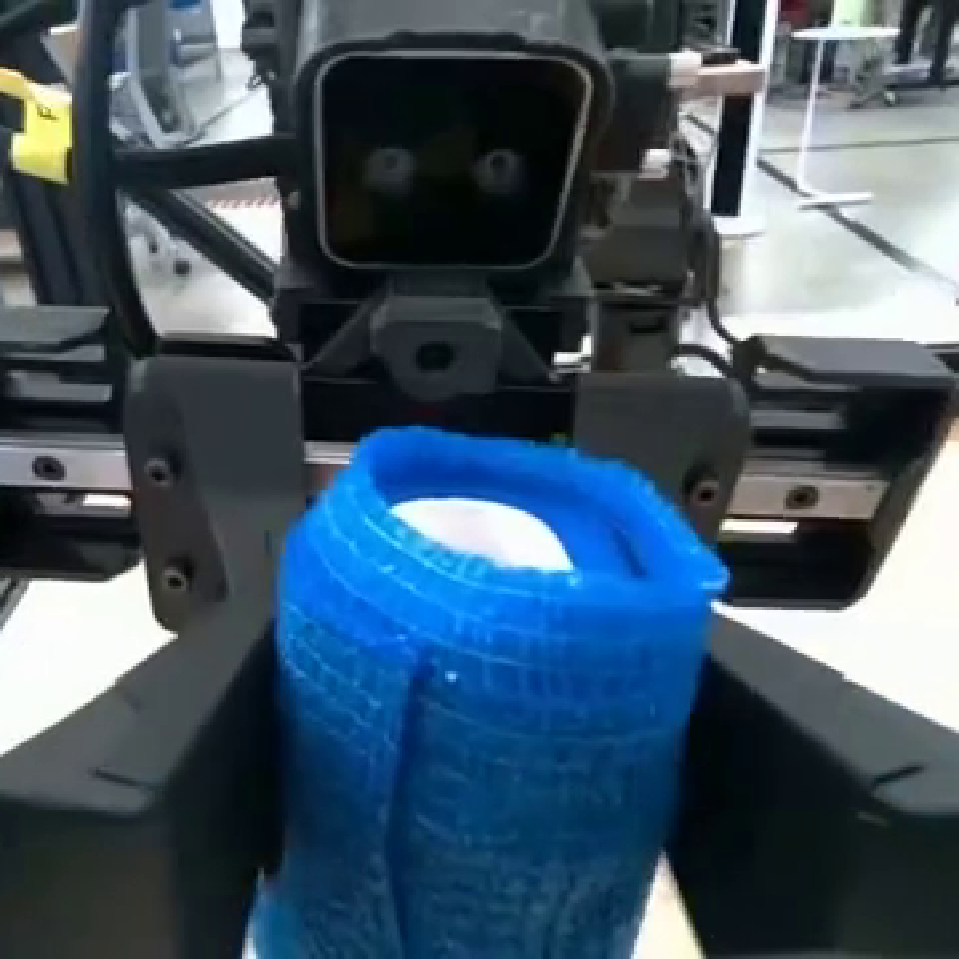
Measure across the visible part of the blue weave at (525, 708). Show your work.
Actual size ≈ 3.7 cm
Endpoints: (281, 687), (687, 723)
Size in the image = √((687 − 281)² + (723 − 687)²) = 408 px
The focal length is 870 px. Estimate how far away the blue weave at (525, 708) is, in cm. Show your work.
Depth = focal length × actual size ÷ size in the image = 870 × 3.7 ÷ 408 = 7.9 cm
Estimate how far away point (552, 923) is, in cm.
8.0
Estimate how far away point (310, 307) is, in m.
0.163
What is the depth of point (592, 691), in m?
0.072
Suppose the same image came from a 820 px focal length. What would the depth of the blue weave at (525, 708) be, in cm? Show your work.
Depth = focal length × actual size ÷ size in the image = 820 × 3.7 ÷ 408 = 7.4 cm
